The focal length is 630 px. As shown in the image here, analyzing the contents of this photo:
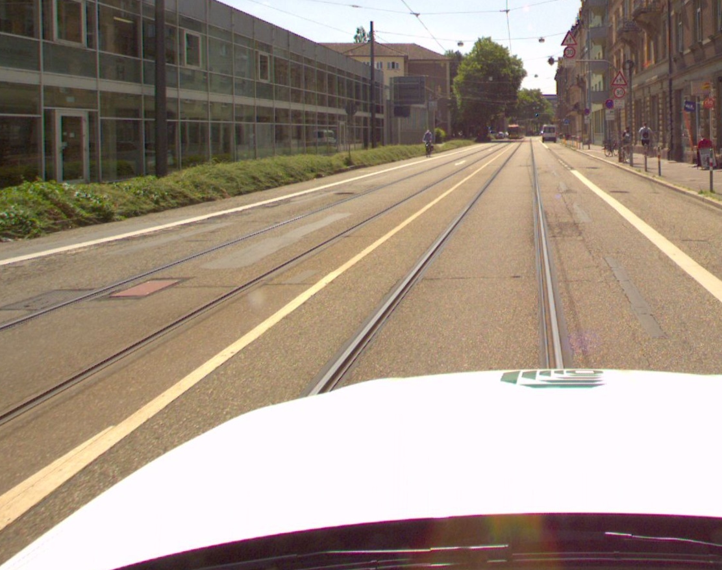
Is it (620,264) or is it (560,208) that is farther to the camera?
(560,208)

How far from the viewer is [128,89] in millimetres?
22430

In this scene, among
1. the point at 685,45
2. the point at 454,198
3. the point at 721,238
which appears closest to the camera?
the point at 721,238

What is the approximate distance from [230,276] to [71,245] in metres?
3.90

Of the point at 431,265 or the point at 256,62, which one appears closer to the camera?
the point at 431,265

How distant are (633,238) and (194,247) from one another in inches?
234

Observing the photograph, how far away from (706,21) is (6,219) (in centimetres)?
2129

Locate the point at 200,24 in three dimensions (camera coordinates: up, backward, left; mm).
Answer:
(10288, -26513, 6371)

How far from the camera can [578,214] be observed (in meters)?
10.7

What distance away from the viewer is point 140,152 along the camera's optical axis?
23428 millimetres

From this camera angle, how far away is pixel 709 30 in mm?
19629

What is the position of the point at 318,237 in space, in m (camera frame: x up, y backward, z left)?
(0.68, -9.67, 0.55)

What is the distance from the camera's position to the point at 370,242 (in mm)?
8983

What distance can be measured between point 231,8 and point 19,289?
24008mm

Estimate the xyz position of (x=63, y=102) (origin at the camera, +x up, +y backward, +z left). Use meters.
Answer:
(5.22, -20.01, 8.03)

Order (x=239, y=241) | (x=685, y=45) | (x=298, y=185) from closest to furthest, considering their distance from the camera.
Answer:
(x=239, y=241), (x=298, y=185), (x=685, y=45)

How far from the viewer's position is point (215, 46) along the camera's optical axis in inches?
1099

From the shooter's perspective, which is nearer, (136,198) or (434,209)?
(434,209)

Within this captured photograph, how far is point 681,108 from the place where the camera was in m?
25.4

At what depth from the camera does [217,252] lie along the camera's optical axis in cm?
900

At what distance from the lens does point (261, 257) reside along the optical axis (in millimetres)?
8413

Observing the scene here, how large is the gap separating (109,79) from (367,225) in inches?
565

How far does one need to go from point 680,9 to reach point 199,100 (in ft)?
69.2
